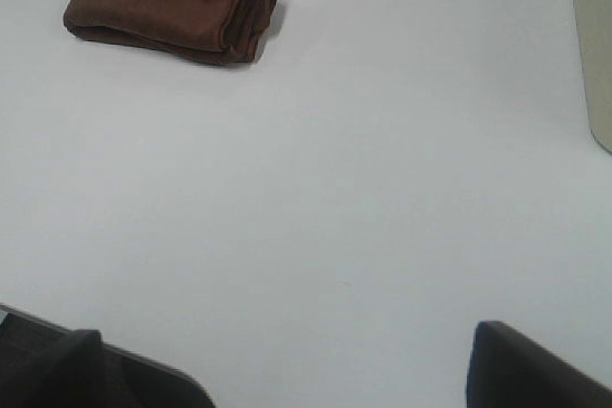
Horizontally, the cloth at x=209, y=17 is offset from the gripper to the left.
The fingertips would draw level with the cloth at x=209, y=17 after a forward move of 0.40 m.
